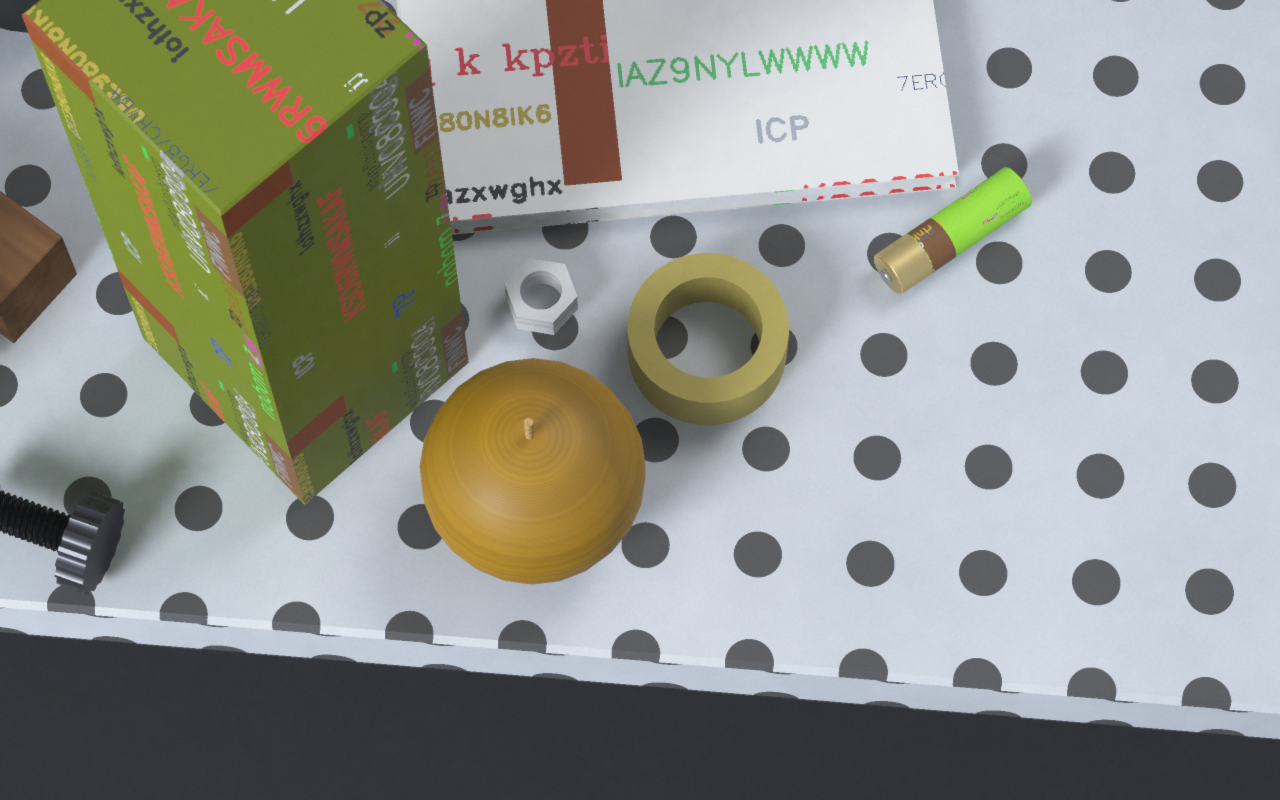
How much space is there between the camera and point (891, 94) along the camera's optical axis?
1006 mm

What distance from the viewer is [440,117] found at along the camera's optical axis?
1003 millimetres

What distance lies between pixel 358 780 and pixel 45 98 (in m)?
0.783

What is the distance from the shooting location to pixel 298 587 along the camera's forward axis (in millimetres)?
960

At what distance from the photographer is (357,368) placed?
0.917 meters

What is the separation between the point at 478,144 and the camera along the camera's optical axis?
99.9 cm

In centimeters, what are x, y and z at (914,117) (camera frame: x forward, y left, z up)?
(100.3, -8.4, 8.6)

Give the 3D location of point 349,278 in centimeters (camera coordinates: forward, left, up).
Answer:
(86.3, 7.6, 3.2)

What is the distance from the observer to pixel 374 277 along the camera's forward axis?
2.874ft

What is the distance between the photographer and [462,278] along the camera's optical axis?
995 millimetres

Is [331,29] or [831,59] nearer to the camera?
[331,29]

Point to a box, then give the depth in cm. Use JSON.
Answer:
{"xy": [269, 208], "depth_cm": 79.2}

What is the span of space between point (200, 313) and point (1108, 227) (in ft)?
0.944

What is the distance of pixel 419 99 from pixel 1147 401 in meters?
0.277

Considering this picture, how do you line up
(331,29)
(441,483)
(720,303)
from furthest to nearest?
(720,303) → (441,483) → (331,29)

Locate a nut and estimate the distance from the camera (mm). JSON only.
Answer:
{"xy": [537, 276], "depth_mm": 988}

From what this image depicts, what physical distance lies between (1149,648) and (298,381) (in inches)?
10.25

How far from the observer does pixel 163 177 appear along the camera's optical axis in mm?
795

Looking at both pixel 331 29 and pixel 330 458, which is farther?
pixel 330 458
